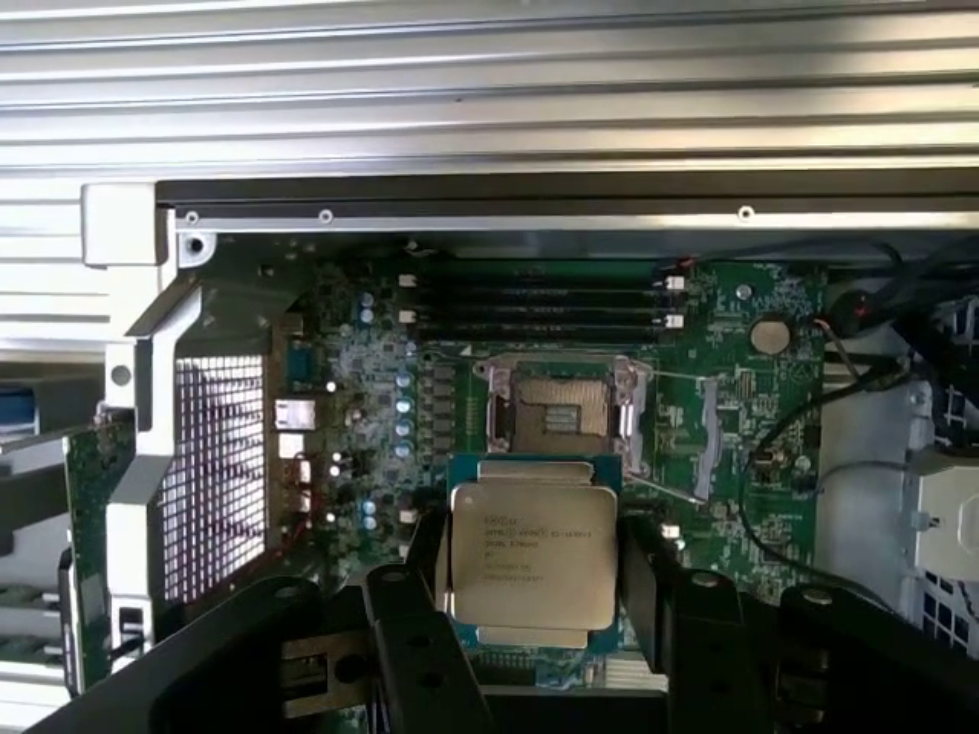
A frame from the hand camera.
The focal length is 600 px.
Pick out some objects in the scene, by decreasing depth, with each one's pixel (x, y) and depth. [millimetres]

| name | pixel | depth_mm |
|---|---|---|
| green motherboard | [416, 369] | 359 |
| metal CPU socket | [542, 402] | 345 |
| green circuit board | [98, 456] | 335 |
| green circuit board | [747, 350] | 335 |
| black cable | [926, 298] | 323 |
| black cable | [877, 378] | 285 |
| black cable | [886, 248] | 242 |
| metal CPU socket | [526, 554] | 140 |

